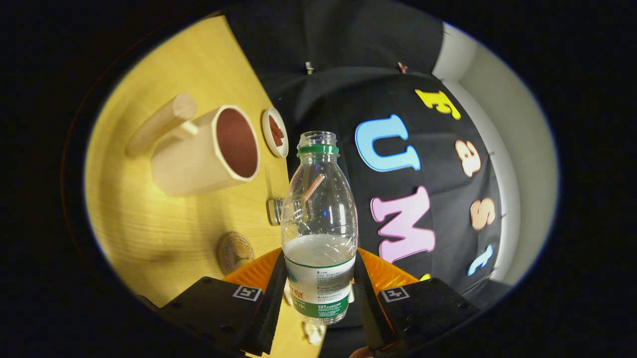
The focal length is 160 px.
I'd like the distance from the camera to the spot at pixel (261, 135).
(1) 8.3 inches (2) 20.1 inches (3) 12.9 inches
(2)
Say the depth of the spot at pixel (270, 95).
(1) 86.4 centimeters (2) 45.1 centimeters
(1)
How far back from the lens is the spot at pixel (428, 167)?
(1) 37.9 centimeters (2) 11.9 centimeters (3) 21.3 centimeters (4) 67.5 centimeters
(4)
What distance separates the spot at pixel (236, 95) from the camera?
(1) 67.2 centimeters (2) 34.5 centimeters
(2)
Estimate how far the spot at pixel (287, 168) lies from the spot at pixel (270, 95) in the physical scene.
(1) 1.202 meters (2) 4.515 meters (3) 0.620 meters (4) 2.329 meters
(3)
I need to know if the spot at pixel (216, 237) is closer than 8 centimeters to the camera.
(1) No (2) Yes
(1)
